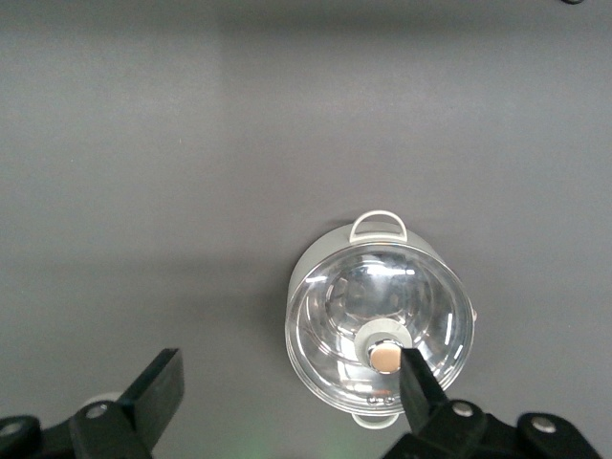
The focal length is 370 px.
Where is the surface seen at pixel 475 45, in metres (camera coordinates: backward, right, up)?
(-0.524, 0.239, 0.265)

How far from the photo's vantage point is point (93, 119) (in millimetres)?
547

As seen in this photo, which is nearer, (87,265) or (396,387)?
(396,387)

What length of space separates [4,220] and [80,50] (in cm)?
29.2

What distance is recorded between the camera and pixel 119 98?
1.772 feet

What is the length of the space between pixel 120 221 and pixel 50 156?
14.0 cm

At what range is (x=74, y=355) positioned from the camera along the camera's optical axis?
62.6 centimetres

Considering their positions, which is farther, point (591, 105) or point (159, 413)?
point (591, 105)

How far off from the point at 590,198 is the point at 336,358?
462 mm

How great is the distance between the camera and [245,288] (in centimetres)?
60.0

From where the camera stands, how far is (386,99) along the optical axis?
1.770ft

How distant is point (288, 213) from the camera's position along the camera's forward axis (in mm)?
574

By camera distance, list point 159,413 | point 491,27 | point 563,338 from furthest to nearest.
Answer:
point 563,338 > point 491,27 > point 159,413

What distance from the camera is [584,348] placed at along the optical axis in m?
0.619

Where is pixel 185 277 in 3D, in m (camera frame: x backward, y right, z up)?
(-0.597, -0.200, -0.076)

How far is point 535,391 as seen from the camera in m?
0.637

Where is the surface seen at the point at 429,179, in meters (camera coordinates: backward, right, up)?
(-0.563, 0.184, 0.079)

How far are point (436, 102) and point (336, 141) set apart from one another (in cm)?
15.7

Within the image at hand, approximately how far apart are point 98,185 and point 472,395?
2.331ft

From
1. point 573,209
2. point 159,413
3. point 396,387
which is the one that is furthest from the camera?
point 573,209

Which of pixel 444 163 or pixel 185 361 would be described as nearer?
pixel 444 163

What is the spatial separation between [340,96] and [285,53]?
10.0cm

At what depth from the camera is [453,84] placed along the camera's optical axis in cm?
53.5
